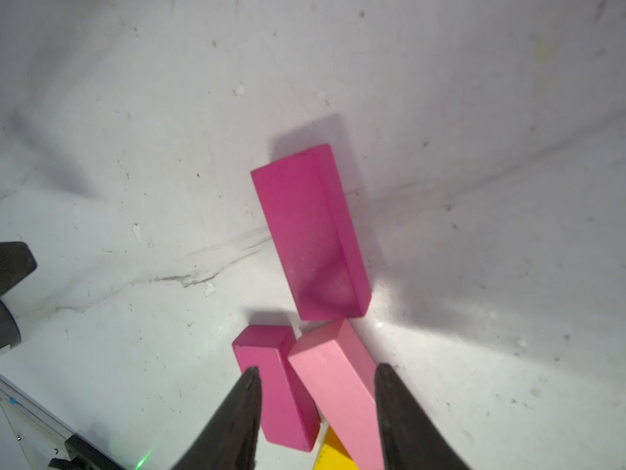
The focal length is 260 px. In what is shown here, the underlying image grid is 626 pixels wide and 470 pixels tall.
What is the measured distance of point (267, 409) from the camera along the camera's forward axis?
0.138 meters

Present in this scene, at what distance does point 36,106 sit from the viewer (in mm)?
155

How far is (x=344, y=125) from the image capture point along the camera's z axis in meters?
0.092

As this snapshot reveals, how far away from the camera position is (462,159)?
3.24 inches

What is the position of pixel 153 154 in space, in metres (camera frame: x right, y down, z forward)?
(-0.079, -0.037, 0.131)

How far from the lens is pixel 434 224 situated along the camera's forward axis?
9.1cm

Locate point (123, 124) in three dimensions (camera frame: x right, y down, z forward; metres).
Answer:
(-0.095, -0.052, 0.132)

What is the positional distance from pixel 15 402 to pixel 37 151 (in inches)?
17.74

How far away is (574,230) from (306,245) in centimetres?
8.2

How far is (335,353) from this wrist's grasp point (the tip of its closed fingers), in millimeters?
15

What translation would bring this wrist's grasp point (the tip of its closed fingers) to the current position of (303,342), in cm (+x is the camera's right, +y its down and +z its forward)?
(-0.6, -0.4, 2.3)

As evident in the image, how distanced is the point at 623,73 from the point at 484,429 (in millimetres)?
123

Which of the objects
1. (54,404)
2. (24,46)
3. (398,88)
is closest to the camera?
(398,88)

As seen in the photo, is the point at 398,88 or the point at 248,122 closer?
the point at 398,88

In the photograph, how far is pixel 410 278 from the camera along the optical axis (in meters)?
0.101

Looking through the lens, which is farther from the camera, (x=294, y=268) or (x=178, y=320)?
(x=178, y=320)

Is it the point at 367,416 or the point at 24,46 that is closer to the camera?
the point at 367,416

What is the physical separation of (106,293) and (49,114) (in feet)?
0.367

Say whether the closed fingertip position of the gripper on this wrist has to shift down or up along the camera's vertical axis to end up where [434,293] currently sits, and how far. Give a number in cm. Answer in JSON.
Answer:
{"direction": "up", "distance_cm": 2.9}

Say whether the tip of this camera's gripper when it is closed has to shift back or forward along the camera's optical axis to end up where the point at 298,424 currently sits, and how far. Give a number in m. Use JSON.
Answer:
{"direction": "forward", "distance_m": 0.036}

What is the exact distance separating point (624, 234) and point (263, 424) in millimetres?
165

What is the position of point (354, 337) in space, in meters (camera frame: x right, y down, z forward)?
(0.018, 0.041, 0.115)

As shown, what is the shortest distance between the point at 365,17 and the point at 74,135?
168 mm

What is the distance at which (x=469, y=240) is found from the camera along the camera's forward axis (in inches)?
3.50

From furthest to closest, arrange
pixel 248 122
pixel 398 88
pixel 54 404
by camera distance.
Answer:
pixel 54 404
pixel 248 122
pixel 398 88

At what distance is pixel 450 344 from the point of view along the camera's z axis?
0.342 feet

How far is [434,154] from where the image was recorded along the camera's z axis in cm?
8.5
